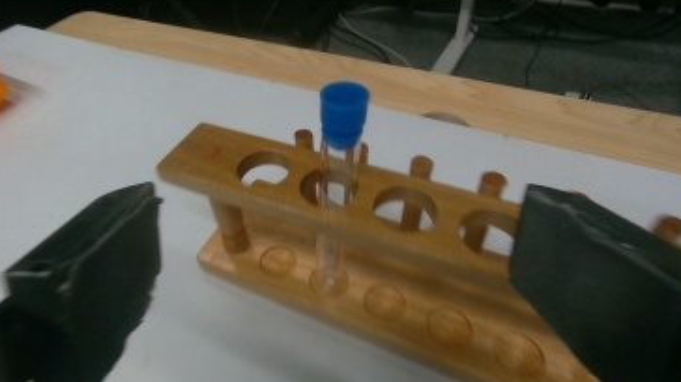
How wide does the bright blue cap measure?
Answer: 1.4 cm
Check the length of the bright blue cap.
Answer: 2.2 cm
